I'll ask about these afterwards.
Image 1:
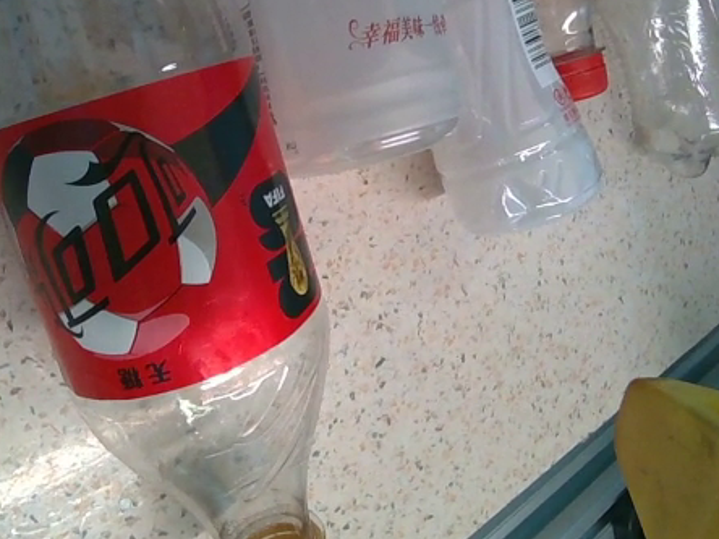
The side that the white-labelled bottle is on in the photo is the right.
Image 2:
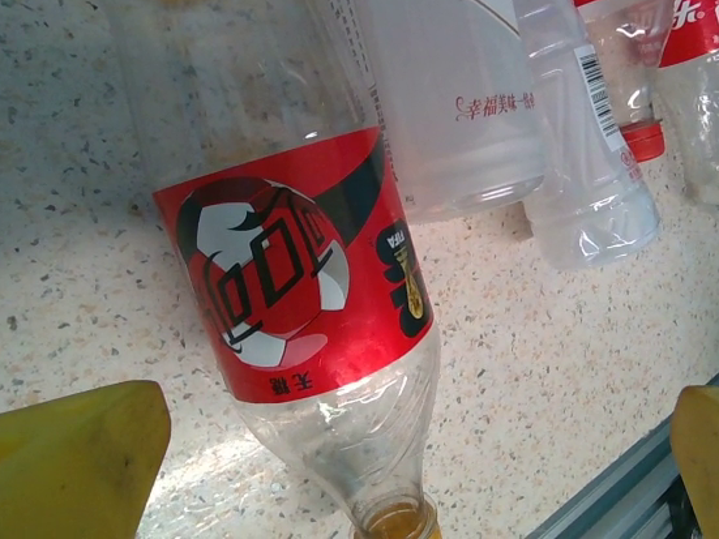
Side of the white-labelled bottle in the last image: right.
